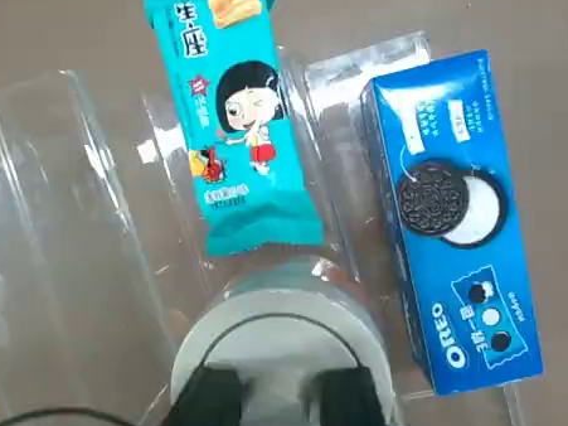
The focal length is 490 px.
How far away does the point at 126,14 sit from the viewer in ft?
1.087

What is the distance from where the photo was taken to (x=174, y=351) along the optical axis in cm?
35.0

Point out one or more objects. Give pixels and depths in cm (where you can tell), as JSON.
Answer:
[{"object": "blue cookie box", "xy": [455, 218], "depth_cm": 24.7}, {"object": "round silvery metal lid", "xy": [275, 351], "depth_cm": 15.9}, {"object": "clear plastic display rack", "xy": [34, 218]}, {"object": "clear glass cookie jar", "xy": [329, 280]}, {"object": "teal snack packet", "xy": [228, 105], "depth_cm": 20.7}]

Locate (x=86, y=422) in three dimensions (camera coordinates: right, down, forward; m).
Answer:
(-0.145, 0.155, 0.359)

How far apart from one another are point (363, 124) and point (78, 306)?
237mm

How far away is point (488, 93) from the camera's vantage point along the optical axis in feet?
0.793

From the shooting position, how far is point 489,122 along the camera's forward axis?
0.242 metres

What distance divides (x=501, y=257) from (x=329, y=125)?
143mm

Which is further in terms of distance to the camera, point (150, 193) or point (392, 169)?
point (150, 193)

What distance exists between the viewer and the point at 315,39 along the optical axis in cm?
32.6

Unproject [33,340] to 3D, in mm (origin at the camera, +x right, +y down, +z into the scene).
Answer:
(-180, 92, 355)

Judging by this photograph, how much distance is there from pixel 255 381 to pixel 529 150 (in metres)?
0.263

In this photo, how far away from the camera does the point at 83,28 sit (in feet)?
1.094

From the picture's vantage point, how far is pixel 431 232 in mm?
249

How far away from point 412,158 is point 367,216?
0.094 metres

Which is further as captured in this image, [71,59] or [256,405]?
[71,59]

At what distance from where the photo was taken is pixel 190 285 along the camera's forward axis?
1.134 feet
